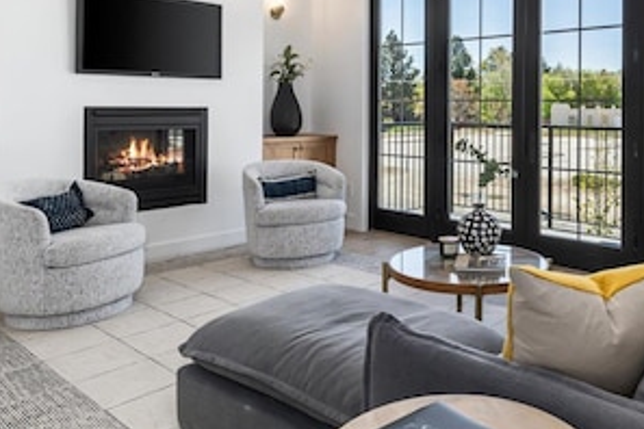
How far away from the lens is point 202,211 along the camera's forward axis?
5392 mm

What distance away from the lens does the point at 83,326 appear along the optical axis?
3.74m

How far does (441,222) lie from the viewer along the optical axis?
211 inches

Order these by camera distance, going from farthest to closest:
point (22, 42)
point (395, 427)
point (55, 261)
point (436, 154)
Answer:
point (436, 154)
point (22, 42)
point (55, 261)
point (395, 427)

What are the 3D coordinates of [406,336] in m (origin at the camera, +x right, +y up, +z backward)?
(0.20, -0.27, -1.45)

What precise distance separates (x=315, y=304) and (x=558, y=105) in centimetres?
282

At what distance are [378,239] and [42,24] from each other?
3.01 metres

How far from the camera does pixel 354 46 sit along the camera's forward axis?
19.1ft

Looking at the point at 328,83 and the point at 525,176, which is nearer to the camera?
the point at 525,176

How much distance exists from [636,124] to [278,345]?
293 cm

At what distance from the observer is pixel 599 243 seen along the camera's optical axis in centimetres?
415

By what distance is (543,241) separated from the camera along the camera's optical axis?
4.54 m

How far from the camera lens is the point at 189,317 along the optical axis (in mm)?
3791

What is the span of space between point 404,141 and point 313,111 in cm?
118

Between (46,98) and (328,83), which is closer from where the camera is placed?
(46,98)

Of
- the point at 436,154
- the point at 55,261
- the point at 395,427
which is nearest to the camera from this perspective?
the point at 395,427

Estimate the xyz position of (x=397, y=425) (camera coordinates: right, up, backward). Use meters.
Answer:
(0.14, -0.35, -1.14)

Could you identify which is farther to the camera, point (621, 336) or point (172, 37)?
point (172, 37)

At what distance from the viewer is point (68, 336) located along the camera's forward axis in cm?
360

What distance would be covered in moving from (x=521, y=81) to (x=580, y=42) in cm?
56

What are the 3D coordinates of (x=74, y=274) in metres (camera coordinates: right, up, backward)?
(-1.22, -0.27, -3.66)

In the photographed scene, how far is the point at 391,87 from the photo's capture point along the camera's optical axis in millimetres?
5671

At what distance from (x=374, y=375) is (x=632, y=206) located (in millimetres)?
3065
